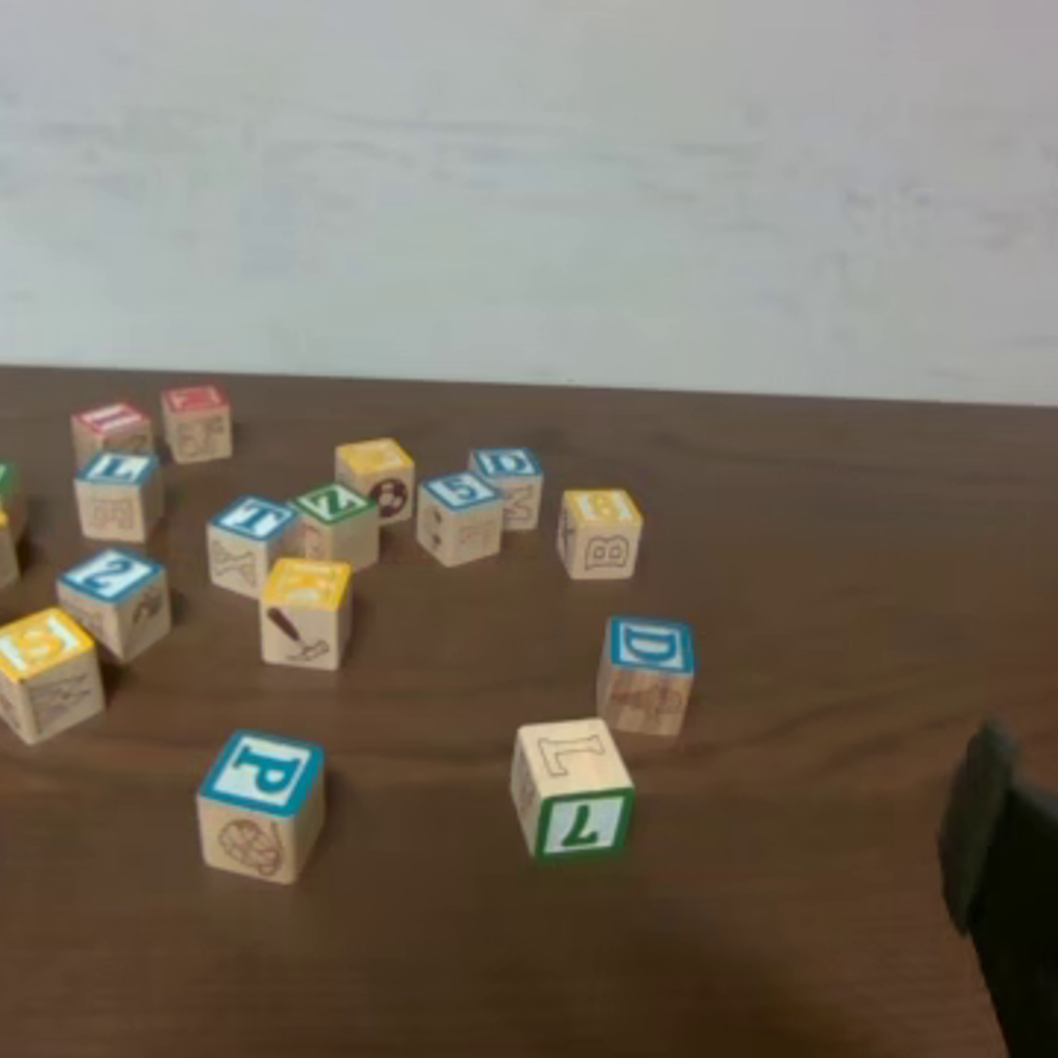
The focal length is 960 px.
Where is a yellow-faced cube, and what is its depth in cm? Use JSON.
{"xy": [42, 650], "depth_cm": 32.1}
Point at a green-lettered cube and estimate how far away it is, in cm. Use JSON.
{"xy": [571, 783], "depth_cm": 28.7}
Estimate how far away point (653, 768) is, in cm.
33.6
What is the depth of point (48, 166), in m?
0.547
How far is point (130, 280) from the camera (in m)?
0.584
